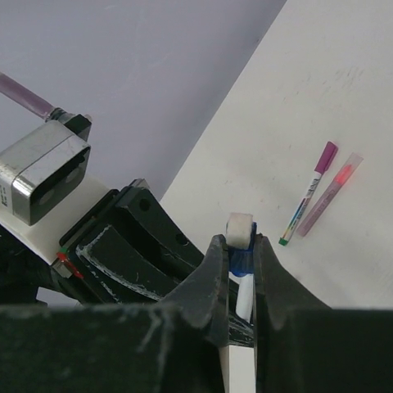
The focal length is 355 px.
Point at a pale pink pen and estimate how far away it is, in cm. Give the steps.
Pixel: (331, 194)
Edges: (299, 235), (359, 155)
Apparent span = sqrt((359 - 299)**2 + (235 - 155)**2) = 100 px
True span ~ 11.5 cm
Depth = focal length * true span / apparent span = 355 * 11.5 / 100 = 40.8 cm
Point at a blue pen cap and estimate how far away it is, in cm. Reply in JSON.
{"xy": [241, 259], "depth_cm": 11.1}
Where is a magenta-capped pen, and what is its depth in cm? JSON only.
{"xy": [309, 193], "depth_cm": 43.1}
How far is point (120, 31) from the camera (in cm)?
62.4
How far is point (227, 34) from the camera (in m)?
0.725
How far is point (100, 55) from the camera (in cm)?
62.5
